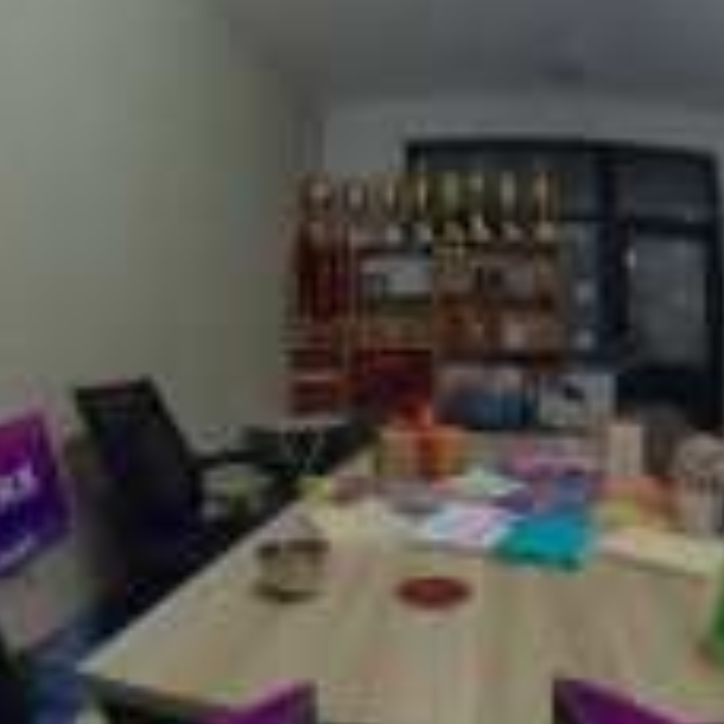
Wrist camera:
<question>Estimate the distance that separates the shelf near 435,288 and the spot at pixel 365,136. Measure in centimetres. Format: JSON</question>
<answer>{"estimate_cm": 138}</answer>
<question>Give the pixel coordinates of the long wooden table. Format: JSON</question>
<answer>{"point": [390, 657]}</answer>
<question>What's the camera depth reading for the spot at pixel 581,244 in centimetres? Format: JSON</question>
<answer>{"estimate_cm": 368}</answer>
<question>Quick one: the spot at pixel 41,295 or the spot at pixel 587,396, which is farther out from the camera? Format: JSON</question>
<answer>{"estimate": "spot at pixel 587,396"}</answer>
